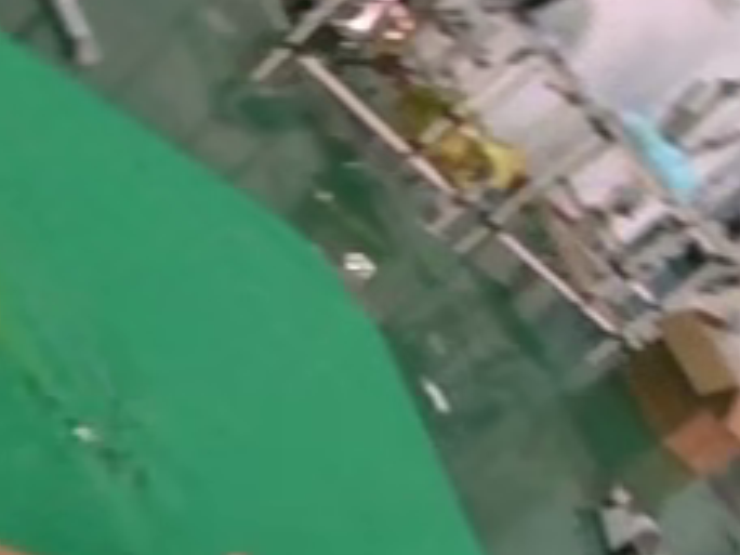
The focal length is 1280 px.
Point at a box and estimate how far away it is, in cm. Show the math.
Pixel: (696, 400)
Endpoints: (660, 338), (735, 455)
Apparent span = √((735 − 660)² + (455 − 338)²) = 139 px
Actual span ≈ 59.5 cm
Depth = focal length × actual span ÷ apparent span = 1280 × 59.5 ÷ 139 = 547.9 cm
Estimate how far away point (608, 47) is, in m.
5.801
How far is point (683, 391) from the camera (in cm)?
536.7
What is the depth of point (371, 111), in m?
4.756
